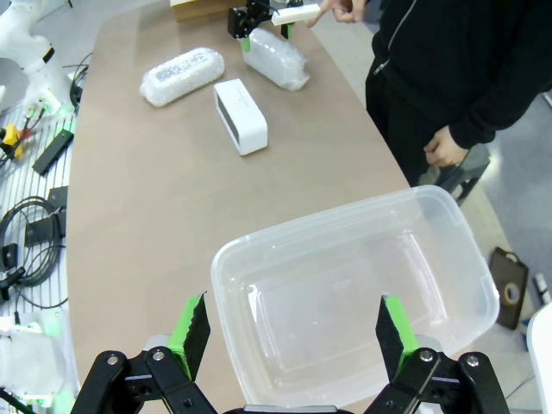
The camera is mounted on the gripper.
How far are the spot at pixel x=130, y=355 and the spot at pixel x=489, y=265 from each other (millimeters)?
1630 mm.
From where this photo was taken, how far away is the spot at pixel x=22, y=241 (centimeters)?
59.9 cm.
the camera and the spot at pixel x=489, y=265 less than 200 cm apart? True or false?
True.
